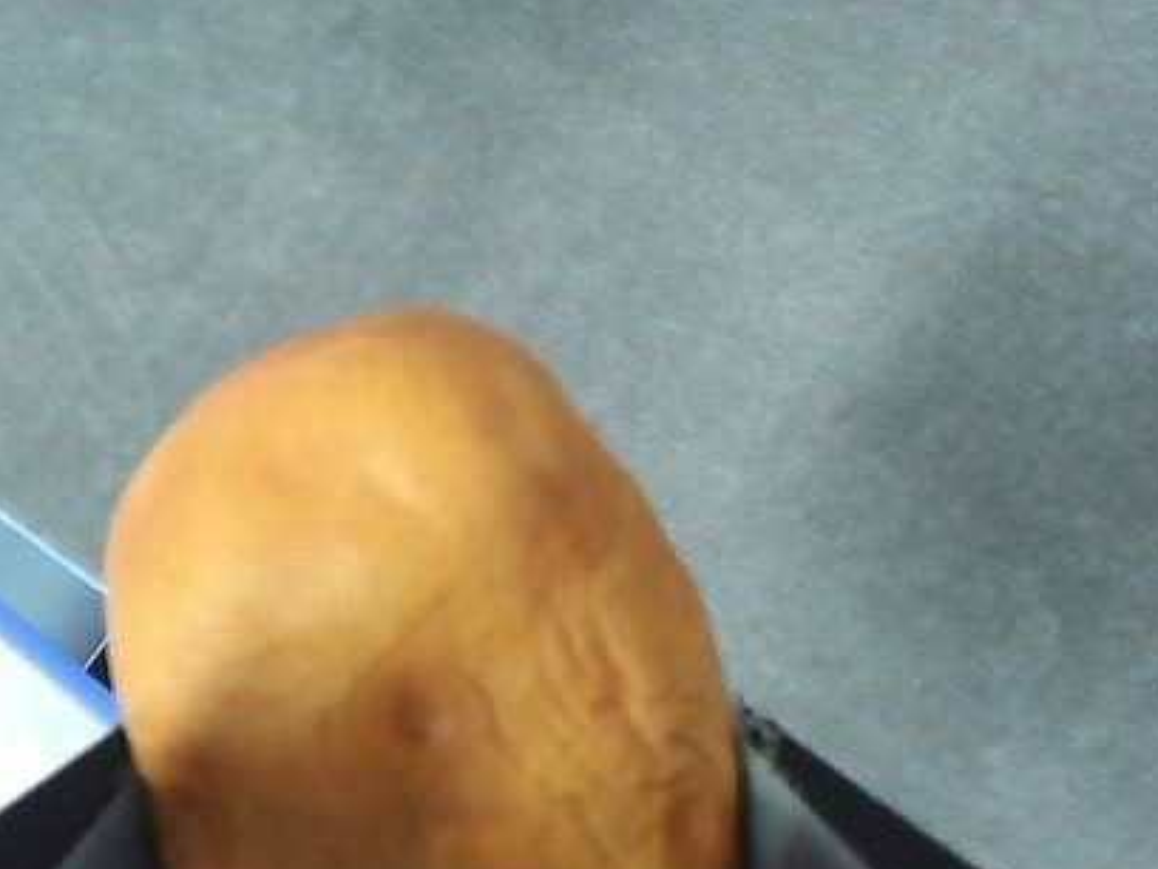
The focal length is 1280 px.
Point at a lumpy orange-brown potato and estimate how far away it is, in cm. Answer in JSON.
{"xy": [435, 736], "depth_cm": 10.1}
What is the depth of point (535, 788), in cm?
10.2
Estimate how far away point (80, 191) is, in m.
0.346
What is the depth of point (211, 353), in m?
0.335
